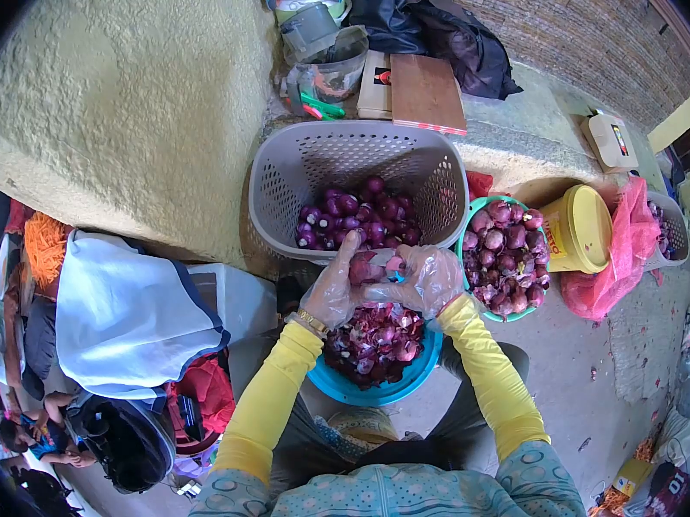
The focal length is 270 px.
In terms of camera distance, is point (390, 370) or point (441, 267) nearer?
point (441, 267)

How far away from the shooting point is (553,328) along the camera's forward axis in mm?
809

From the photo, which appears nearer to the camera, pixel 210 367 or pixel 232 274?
pixel 210 367

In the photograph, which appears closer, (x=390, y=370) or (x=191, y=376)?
(x=191, y=376)

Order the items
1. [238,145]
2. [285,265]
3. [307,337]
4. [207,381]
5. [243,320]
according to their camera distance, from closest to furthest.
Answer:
1. [307,337]
2. [207,381]
3. [238,145]
4. [243,320]
5. [285,265]

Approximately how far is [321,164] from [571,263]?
84.4 centimetres

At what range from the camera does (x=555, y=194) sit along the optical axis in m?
0.710

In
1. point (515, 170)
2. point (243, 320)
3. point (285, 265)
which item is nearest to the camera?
point (243, 320)

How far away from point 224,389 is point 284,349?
0.674 feet

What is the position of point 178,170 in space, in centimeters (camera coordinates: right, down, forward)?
(-25.3, -13.3, 33.1)

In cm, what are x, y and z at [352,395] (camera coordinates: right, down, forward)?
(1.9, 38.1, 67.4)

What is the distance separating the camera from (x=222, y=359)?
1.445 feet

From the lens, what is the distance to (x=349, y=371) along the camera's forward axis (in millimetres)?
744

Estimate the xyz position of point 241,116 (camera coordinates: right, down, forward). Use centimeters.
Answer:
(-23.2, -31.7, 50.4)

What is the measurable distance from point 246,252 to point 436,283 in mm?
473

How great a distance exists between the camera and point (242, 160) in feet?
1.791

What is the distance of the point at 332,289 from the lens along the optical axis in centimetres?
36.3

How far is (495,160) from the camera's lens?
2.055 feet

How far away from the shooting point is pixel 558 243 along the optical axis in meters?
0.648

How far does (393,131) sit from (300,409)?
1.988 feet

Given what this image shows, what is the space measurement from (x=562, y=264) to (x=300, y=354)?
0.880 metres

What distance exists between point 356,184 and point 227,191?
0.432 meters

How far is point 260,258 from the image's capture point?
73.3 cm
